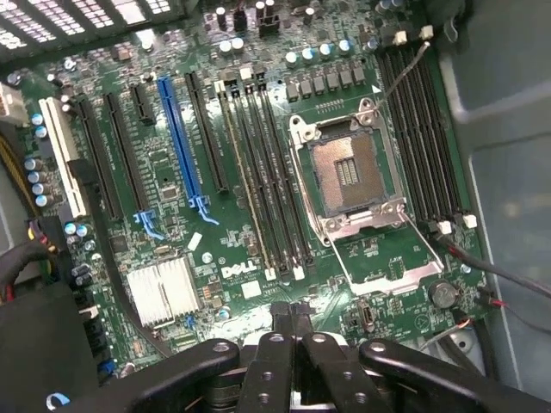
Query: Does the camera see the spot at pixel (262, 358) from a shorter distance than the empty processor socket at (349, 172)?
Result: yes
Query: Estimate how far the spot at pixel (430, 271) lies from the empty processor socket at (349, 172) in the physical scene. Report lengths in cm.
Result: 9.3 cm
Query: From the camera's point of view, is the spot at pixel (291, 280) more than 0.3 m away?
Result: no
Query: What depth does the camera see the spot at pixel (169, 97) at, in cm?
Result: 24.4 cm
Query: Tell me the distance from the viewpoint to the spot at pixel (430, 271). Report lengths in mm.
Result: 215 mm
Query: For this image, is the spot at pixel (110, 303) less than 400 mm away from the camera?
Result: yes
